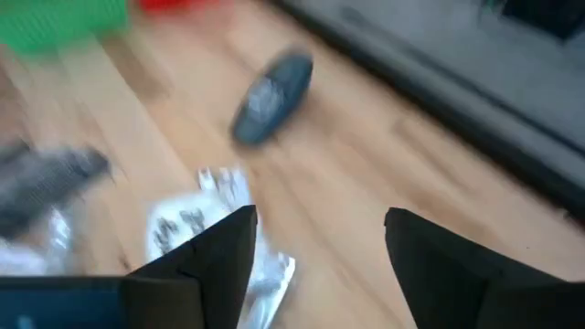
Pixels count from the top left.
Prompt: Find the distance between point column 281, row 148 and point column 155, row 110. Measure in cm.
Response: Looks like 13.4 centimetres.

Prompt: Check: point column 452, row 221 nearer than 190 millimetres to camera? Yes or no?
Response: No.

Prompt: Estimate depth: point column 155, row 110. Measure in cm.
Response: Roughly 29.6 centimetres.

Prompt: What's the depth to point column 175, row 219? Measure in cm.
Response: Roughly 19.3 centimetres from the viewpoint.

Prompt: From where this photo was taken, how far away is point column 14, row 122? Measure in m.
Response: 0.277 metres or so.

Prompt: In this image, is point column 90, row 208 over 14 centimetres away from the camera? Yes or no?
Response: Yes.

